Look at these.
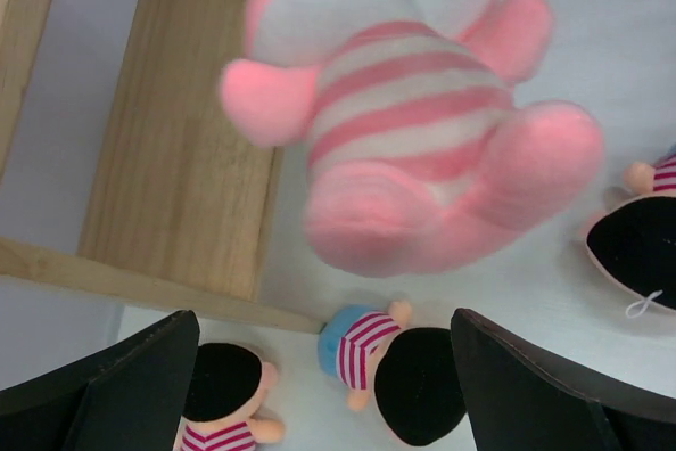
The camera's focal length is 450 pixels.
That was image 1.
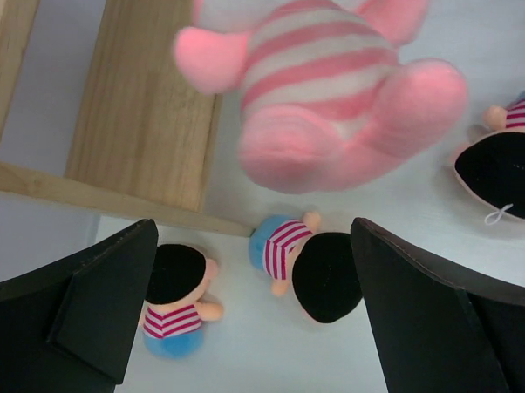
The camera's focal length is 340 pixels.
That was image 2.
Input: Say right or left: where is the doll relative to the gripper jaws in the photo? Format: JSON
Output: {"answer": "left"}
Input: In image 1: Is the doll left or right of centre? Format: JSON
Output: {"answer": "left"}
